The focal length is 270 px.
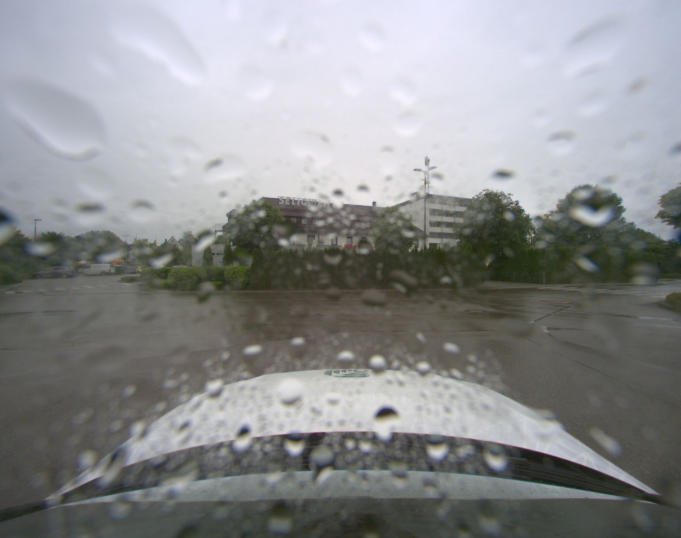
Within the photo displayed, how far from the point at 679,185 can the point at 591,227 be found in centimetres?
2703

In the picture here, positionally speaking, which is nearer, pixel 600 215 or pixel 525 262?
pixel 525 262

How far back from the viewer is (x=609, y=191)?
3071 cm

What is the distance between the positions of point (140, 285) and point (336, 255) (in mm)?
16898

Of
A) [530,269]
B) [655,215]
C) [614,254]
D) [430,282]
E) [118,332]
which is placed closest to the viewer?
[118,332]

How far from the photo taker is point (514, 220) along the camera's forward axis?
23.4 m

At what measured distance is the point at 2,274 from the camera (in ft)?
82.1

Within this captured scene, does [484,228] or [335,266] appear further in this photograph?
[484,228]

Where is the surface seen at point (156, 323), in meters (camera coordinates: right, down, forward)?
(-5.38, 1.57, 8.00)

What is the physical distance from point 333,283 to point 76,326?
1384 centimetres

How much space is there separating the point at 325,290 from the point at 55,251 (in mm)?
48700

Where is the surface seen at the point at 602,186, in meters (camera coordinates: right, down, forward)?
(29.92, -9.29, 30.74)

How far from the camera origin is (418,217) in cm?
7057

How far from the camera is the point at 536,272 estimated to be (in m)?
22.0

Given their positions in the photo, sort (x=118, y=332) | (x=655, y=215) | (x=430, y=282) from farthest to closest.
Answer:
1. (x=430, y=282)
2. (x=655, y=215)
3. (x=118, y=332)

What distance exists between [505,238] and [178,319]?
2587 centimetres

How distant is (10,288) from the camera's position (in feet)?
84.2

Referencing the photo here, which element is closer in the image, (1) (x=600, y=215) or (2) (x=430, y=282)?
(2) (x=430, y=282)

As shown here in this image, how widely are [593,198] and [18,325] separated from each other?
149ft

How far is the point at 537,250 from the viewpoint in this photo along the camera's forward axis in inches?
868

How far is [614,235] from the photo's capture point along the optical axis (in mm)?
28707

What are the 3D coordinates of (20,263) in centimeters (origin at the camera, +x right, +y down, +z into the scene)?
(-4456, -77, 3830)

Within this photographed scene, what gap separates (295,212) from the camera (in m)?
43.1
